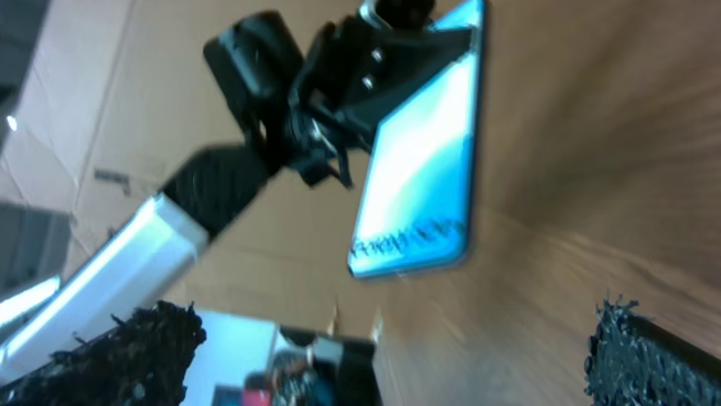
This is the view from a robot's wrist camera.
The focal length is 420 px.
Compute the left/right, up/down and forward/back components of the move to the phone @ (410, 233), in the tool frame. right 0.005 metres, down 0.026 metres and forward 0.080 metres
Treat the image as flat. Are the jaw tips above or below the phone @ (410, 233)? below
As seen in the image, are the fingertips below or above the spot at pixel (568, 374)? above
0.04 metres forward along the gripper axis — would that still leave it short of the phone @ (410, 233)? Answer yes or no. yes
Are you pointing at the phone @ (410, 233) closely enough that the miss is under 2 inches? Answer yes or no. yes
